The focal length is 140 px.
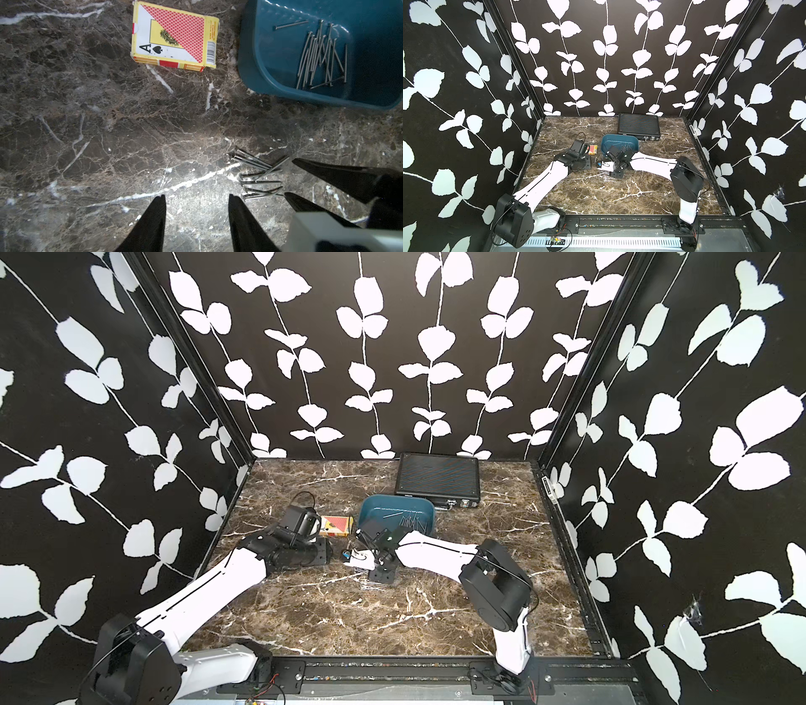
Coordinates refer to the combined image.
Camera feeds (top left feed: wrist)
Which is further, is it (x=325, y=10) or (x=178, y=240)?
(x=325, y=10)

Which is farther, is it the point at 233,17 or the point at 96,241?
the point at 233,17

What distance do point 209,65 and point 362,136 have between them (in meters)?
0.32

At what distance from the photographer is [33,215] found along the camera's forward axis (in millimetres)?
165

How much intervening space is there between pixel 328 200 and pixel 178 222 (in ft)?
0.87

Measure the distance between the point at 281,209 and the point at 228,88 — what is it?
20.5 centimetres

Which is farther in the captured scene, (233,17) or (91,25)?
(233,17)

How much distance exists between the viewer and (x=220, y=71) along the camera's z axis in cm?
21.3

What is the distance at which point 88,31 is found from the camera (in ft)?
0.58

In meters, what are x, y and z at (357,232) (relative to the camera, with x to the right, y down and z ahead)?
(0.081, 0.052, 0.072)

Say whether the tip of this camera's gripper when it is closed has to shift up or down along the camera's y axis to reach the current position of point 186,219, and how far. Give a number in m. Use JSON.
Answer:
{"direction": "down", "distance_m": 0.079}

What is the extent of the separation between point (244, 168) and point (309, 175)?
124 millimetres

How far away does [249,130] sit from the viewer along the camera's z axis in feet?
0.73

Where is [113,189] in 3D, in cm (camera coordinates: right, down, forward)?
(-10.9, 8.1, 18.2)

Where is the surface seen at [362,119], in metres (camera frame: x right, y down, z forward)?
(0.315, -0.005, 0.270)

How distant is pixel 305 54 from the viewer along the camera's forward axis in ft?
0.79

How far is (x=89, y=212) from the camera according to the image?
0.18m

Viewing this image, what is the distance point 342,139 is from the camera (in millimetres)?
259

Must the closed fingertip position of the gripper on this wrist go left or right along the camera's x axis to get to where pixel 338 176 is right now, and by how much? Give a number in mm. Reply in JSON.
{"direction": "right", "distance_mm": 117}

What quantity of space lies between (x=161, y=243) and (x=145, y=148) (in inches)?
4.76

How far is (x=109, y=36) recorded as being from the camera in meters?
0.18

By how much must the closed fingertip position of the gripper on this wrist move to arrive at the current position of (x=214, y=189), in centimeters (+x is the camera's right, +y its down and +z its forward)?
(2.5, 4.1, 11.5)

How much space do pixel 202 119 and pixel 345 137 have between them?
27.3cm

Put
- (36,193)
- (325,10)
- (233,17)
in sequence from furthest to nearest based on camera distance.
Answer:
1. (325,10)
2. (233,17)
3. (36,193)

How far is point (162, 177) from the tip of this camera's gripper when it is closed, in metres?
0.11

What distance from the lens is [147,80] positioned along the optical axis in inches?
7.57

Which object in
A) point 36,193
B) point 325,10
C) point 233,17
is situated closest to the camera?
point 36,193
